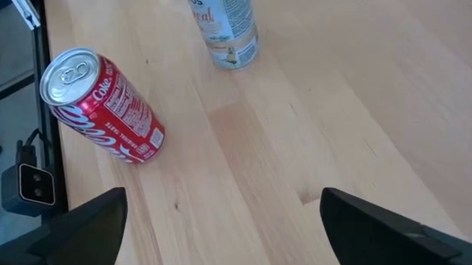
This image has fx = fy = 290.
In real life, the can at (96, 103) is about 13 cm long.
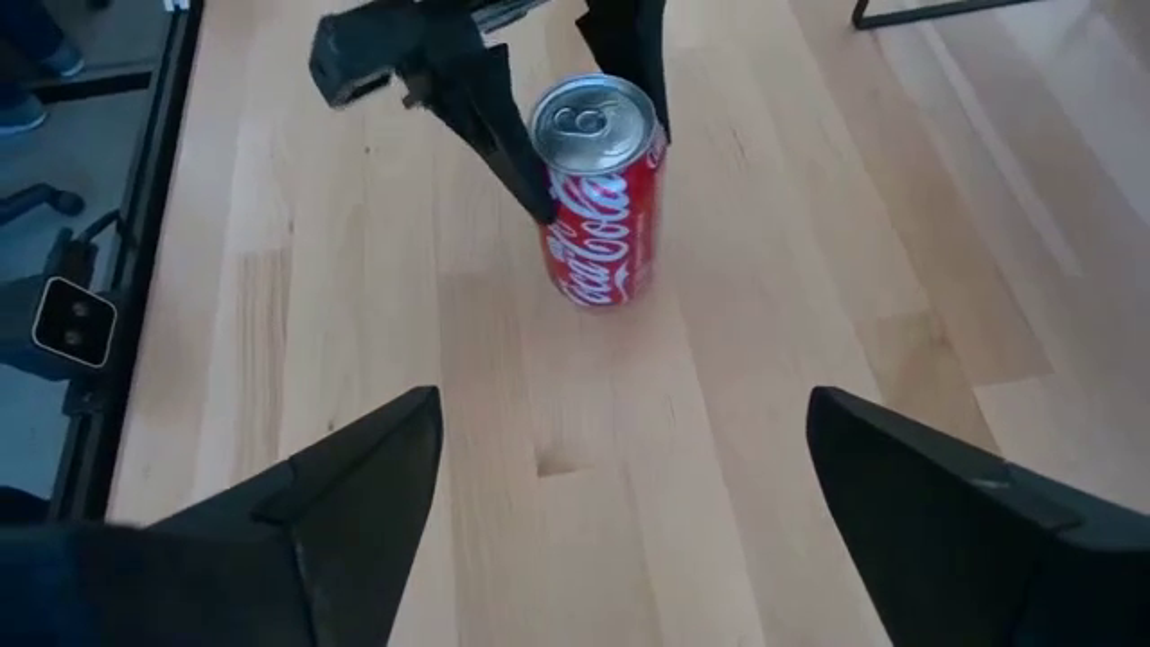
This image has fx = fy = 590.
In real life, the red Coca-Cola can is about 12 cm long.
